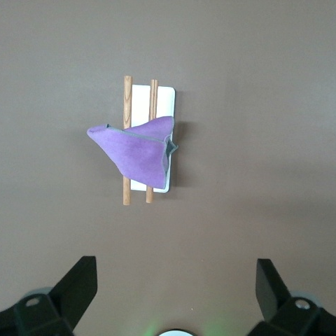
Is the towel @ [137, 150] positioned less than 20 centimetres from the arm's fingertips?
A) Yes B) No
=> B)
How much more forward travel do the fingers need to be level with the rack @ [153, 101]?
A) 56.8 centimetres B) 88.0 centimetres C) 36.7 centimetres
=> C)
Find the left/right offset of the rack @ [153, 101] relative to the tips of the gripper.
A) right 6.8 centimetres B) left 6.8 centimetres
=> B)
Find the gripper-frame vertical offset from the pointing axis to the rack @ [153, 101].
A) up 16.2 centimetres B) down 16.2 centimetres
=> A)
